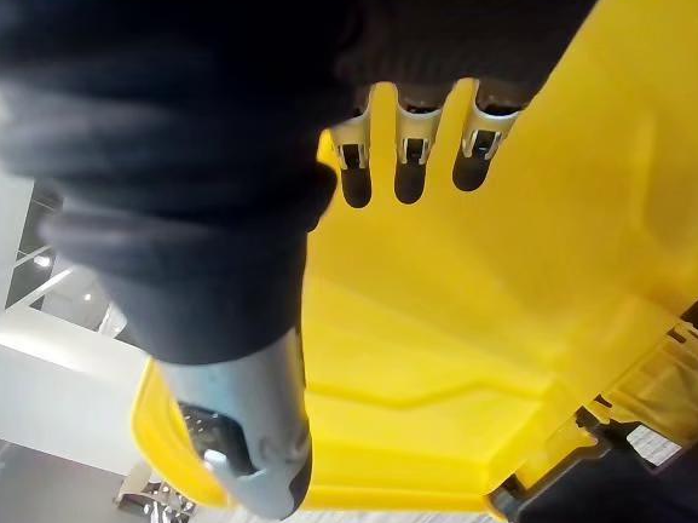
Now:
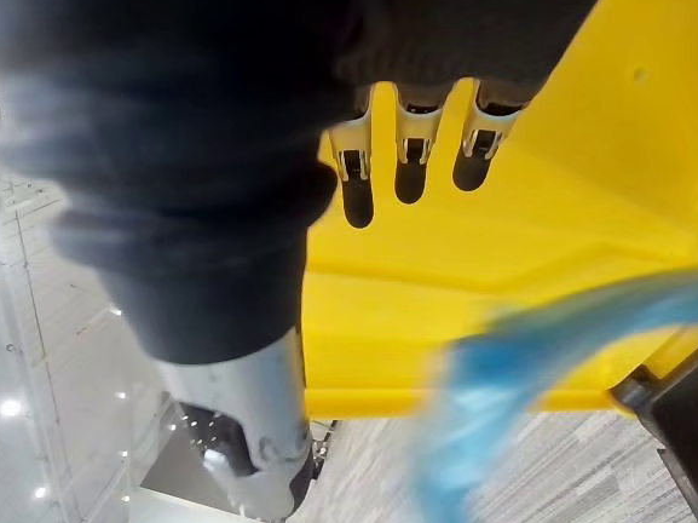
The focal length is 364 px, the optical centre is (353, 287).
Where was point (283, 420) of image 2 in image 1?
on the gripper
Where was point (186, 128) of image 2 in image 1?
on the gripper
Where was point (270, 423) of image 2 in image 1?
on the gripper
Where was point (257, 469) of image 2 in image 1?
on the gripper
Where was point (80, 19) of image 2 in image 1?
on the gripper
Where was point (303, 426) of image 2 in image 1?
on the gripper
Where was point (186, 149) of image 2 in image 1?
on the gripper
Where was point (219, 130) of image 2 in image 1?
on the gripper
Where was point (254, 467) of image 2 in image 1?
on the gripper
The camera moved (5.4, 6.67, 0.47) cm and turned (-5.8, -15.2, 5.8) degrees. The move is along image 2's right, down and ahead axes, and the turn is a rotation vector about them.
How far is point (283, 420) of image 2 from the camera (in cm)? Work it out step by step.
Same point in image 1: it moves with the camera, so can't triangulate
Estimated depth ~ 6.8 cm
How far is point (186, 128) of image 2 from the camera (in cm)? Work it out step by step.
Same point in image 1: it moves with the camera, so can't triangulate
Estimated depth ~ 4.2 cm
